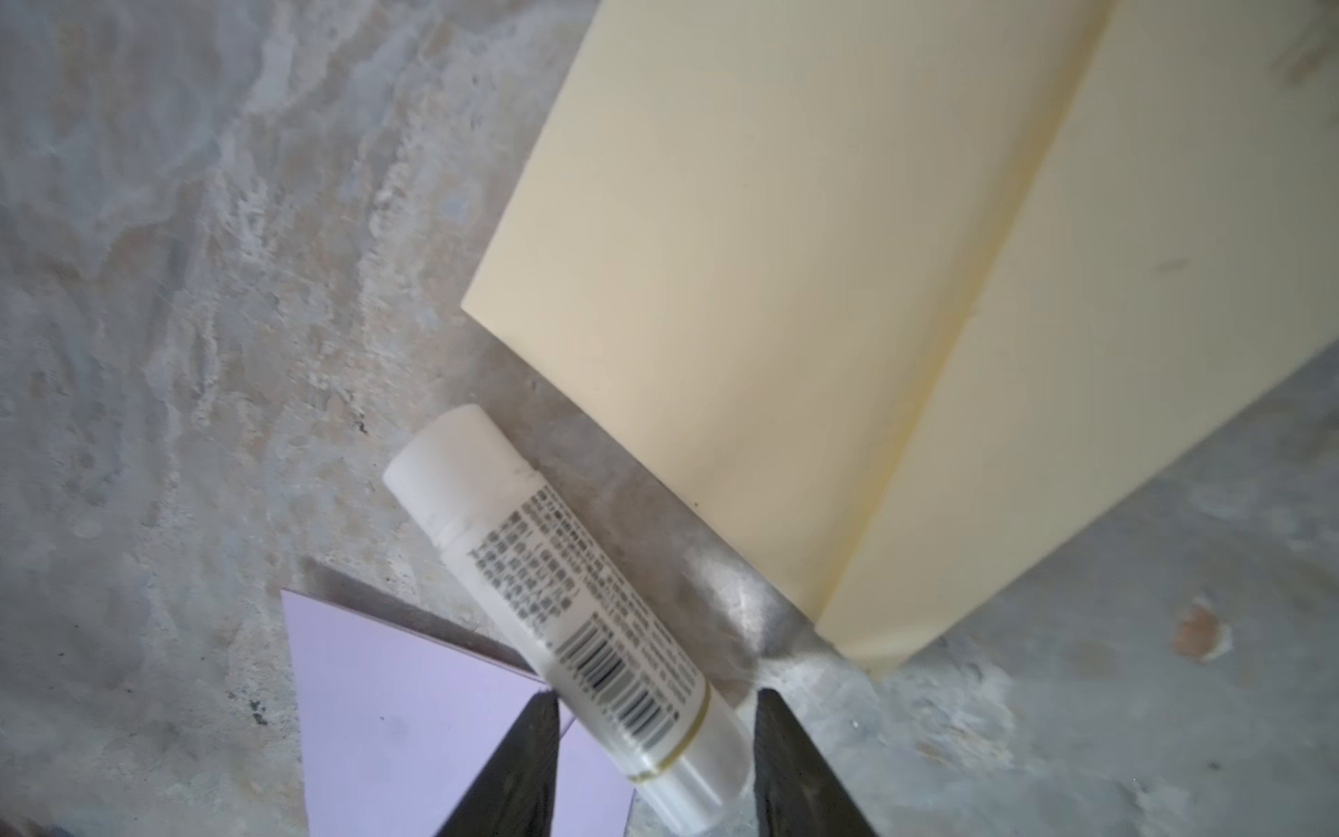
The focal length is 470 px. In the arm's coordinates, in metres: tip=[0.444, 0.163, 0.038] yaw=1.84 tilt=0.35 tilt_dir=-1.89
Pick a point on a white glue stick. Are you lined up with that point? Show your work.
White glue stick: pixel (565, 616)
Spot straight below the gripper: (640, 720)
Gap right in the picture ≈ -0.014 m
Gap up in the picture ≈ 0.022 m
Picture right, in the arm's axes = (cos(yaw), sin(yaw)) = (cos(1.84), sin(1.84)) = (-0.266, 0.964)
Picture up, in the arm's axes = (-sin(yaw), cos(yaw)) = (-0.964, -0.266)
Move = gap right × picture right + gap up × picture up = -0.014 × (-0.266, 0.964) + 0.022 × (-0.964, -0.266) = (-0.017, -0.019) m
Goal = tip + move = (0.444, 0.163) + (-0.017, -0.019) = (0.427, 0.144) m
Distance to move = √((-0.017)² + (-0.019)²) = 0.025 m
Lined up (within 0.02 m)? 0.025 ≥ 0.02, so no
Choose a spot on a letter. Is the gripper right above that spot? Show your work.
Letter: pixel (834, 326)
Spot straight below the gripper: (640, 720)
Gap right in the picture ≈ 0.031 m
Gap up in the picture ≈ 0.070 m
Picture right, in the arm's axes = (cos(yaw), sin(yaw)) = (cos(1.84), sin(1.84)) = (-0.266, 0.964)
Picture up, in the arm's axes = (-sin(yaw), cos(yaw)) = (-0.964, -0.266)
Move = gap right × picture right + gap up × picture up = 0.031 × (-0.266, 0.964) + 0.070 × (-0.964, -0.266) = (-0.076, 0.011) m
Goal = tip + move = (0.444, 0.163) + (-0.076, 0.011) = (0.368, 0.174) m
Distance to move = √((-0.076)² + 0.011²) = 0.077 m
Lined up (within 0.02 m)? 0.077 ≥ 0.02, so no
